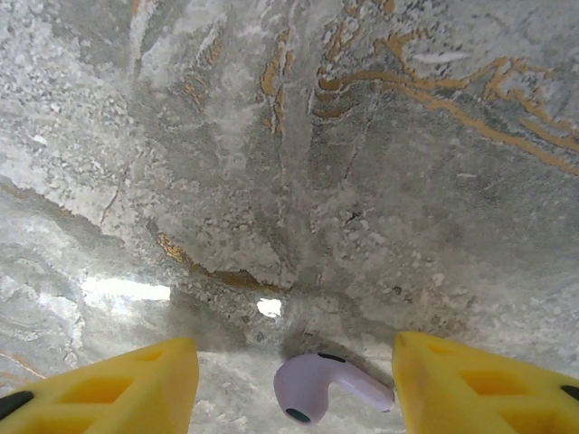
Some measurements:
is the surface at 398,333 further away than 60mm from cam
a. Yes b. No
a
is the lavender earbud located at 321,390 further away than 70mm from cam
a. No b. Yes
b
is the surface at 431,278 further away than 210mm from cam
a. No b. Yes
a
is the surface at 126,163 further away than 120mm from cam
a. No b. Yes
a
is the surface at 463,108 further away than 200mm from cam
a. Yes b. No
b
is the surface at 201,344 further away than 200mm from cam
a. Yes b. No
b
